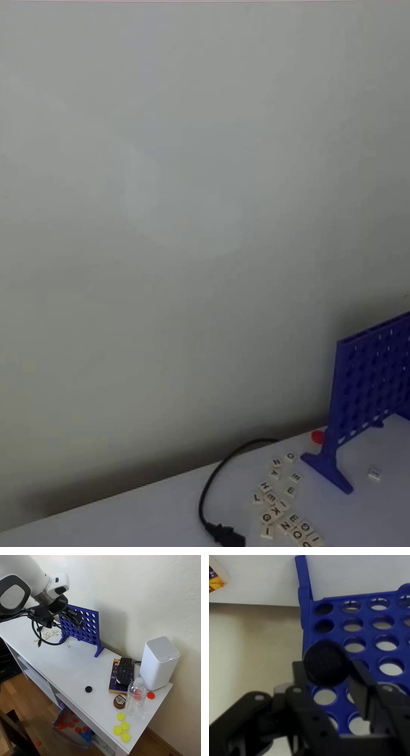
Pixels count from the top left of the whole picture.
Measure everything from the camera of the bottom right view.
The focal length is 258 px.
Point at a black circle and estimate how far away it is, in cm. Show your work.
Position in the image: (326, 662)
Edges: (314, 644), (338, 684)
Span in the image = √((338 - 314)² + (684 - 644)²) = 47 px
Physical span ≈ 3.1 cm
Distance from the camera = focal length · physical span / span in the image = 258 · 3.1 / 47 = 17.0 cm
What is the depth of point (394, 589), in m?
0.38
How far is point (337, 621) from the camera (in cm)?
31.6
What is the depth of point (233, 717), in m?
0.11
